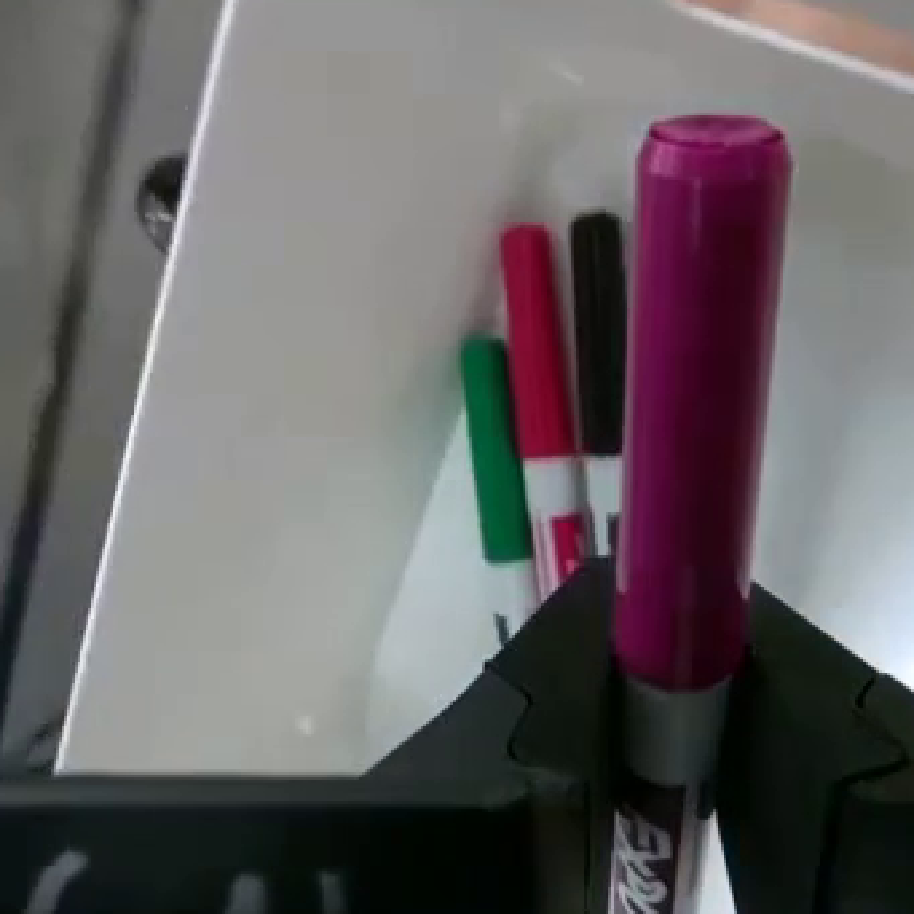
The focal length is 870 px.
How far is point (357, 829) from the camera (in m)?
0.03
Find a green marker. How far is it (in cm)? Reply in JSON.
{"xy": [505, 526], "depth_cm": 18.2}
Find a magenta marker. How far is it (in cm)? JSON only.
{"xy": [711, 162], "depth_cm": 5.7}
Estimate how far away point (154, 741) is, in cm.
15.8
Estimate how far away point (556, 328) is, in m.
0.17
